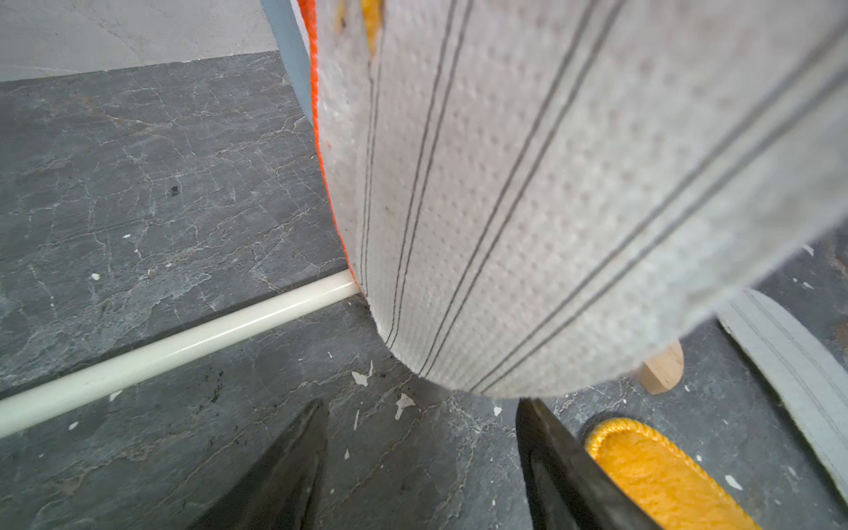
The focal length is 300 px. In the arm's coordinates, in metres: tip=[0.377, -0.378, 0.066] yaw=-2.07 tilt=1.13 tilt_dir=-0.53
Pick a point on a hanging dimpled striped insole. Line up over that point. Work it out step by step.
Hanging dimpled striped insole: at (550, 184)
Where the gripper would land: (414, 443)
Gap right in the image: about 0.012 m
Gap up in the image: about 0.016 m
Image right, in the arm's axes = (cos(yaw), sin(yaw)) = (cos(-2.07), sin(-2.07)) = (-0.479, -0.878)
Image up, in the arm's axes = (-sin(yaw), cos(yaw)) = (0.878, -0.479)
Move = gap right * image right + gap up * image up = 0.012 * (-0.479, -0.878) + 0.016 * (0.878, -0.479) = (0.008, -0.018) m
New position = tip + move = (0.377, -0.378) + (0.008, -0.018) = (0.385, -0.396) m
Distance to move = sqrt(0.008^2 + (-0.018)^2) = 0.01970 m
Lined up already (within 0.02 m)? 0.01970 < 0.02, so yes
